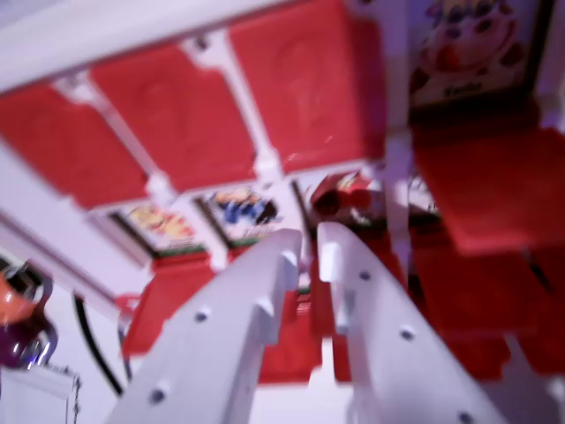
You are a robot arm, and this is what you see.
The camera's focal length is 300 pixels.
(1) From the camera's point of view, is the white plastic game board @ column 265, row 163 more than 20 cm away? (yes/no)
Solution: No.
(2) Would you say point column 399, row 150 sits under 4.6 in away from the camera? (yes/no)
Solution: Yes.
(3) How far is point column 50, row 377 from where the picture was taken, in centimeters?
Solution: 18.8 cm.
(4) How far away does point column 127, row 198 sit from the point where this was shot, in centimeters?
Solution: 8.8 cm.
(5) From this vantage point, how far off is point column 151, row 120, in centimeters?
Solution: 7.0 cm.
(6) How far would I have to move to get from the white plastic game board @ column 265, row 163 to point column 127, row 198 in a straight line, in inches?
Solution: 1.7 in.
